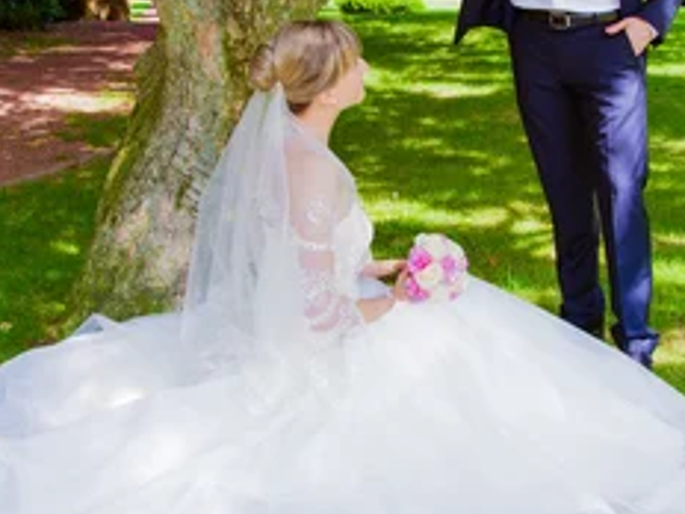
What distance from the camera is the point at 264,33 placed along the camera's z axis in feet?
17.4

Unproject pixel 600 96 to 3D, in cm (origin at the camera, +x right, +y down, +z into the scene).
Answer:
(113, -70, 435)

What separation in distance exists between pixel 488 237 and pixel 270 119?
3.47m

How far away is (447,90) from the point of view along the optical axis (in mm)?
12722

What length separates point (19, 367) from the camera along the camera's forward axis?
440 centimetres

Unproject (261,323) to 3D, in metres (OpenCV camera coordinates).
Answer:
(-0.27, 0.22, 3.60)

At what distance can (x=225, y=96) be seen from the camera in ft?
17.4

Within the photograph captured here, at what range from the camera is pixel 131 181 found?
5395 millimetres

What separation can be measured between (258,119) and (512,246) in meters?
3.32

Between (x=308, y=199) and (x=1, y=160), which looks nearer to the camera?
(x=308, y=199)

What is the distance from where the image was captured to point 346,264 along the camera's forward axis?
3760 mm

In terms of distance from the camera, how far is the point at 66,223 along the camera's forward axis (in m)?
7.36

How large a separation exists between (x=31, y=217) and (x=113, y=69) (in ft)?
24.4

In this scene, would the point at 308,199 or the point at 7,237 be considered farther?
the point at 7,237

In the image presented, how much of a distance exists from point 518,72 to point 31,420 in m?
2.48

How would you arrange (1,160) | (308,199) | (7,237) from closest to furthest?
(308,199), (7,237), (1,160)

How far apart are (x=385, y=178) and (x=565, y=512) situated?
5.22 m

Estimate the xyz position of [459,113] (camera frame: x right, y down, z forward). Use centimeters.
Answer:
(129, -158, 1110)

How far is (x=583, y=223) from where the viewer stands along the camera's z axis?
188 inches

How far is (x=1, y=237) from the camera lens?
7.07m

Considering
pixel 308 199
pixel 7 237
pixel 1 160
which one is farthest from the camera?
pixel 1 160

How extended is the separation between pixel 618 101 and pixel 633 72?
143 mm
